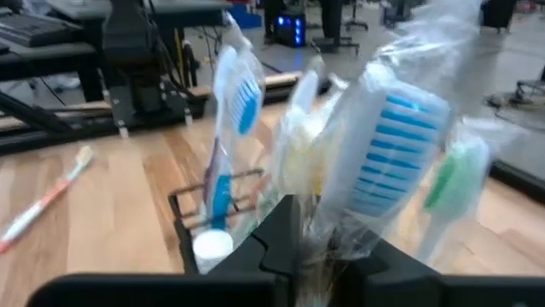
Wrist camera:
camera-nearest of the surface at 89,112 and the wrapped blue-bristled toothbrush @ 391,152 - The wrapped blue-bristled toothbrush @ 391,152
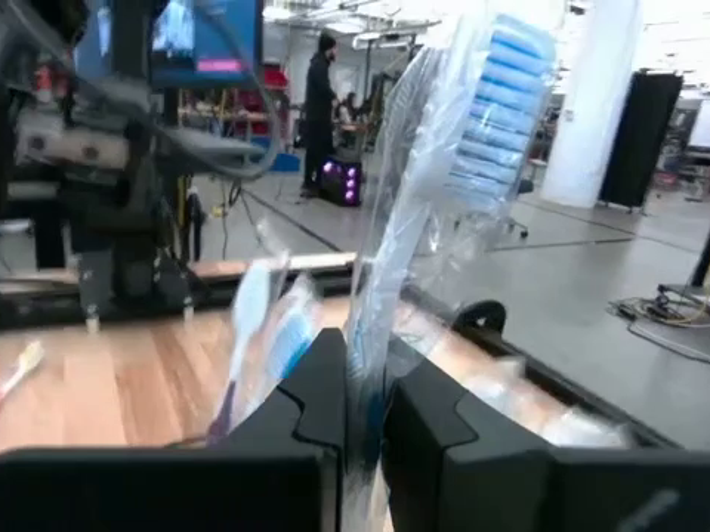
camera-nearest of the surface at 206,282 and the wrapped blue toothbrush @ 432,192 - The wrapped blue toothbrush @ 432,192
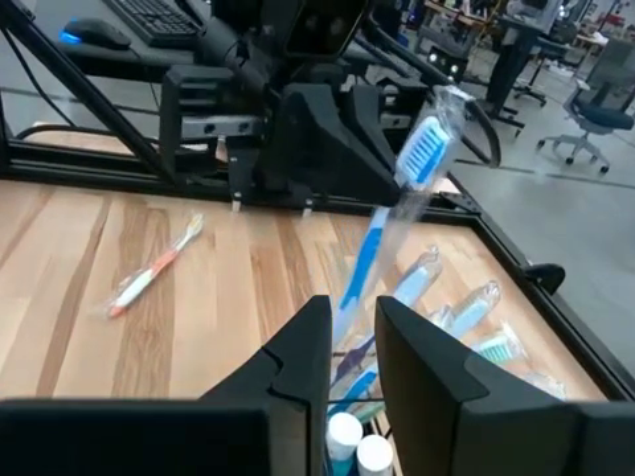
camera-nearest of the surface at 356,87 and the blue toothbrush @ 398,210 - The blue toothbrush @ 398,210
